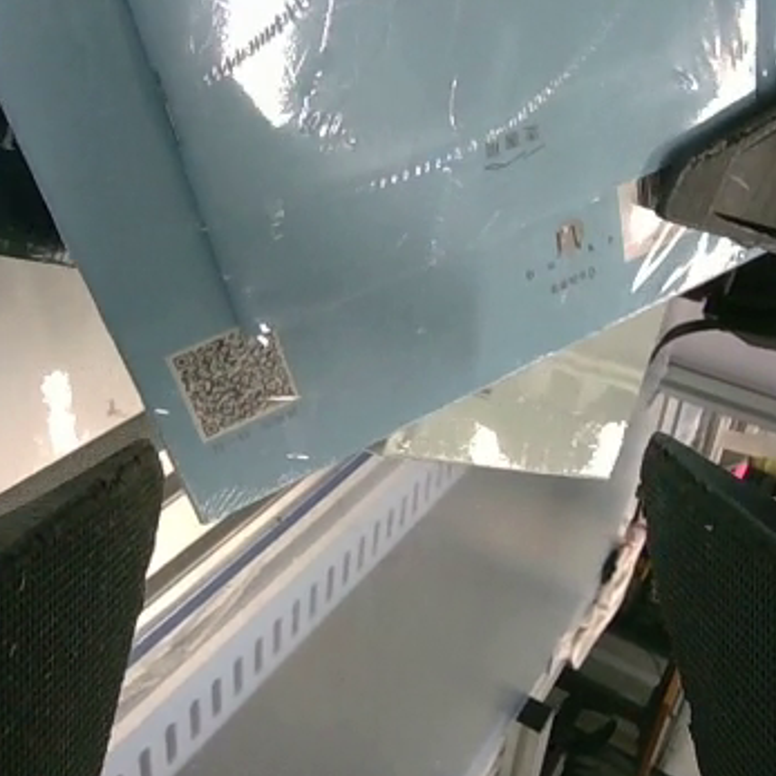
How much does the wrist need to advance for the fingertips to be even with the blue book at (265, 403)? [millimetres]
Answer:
9 millimetres
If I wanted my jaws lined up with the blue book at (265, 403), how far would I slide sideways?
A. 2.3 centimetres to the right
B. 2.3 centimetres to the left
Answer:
B
